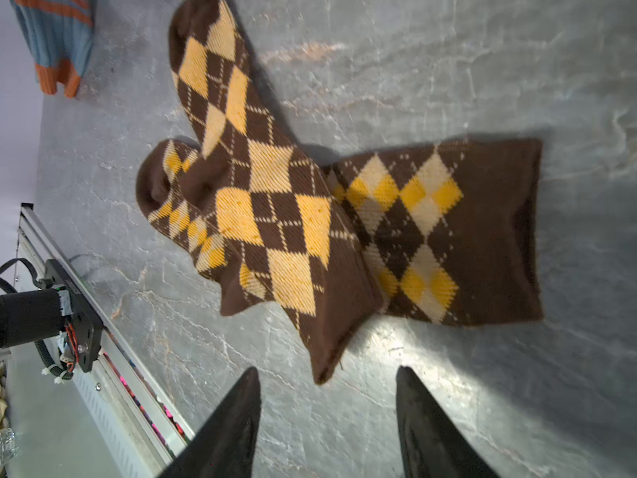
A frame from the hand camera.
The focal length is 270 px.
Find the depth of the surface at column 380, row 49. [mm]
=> around 140mm
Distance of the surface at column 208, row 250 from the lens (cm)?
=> around 20.0cm
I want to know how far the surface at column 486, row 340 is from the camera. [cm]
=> around 11.7cm
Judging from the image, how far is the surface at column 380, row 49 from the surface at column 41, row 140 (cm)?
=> around 61.7cm
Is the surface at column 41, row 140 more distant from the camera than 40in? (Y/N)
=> N
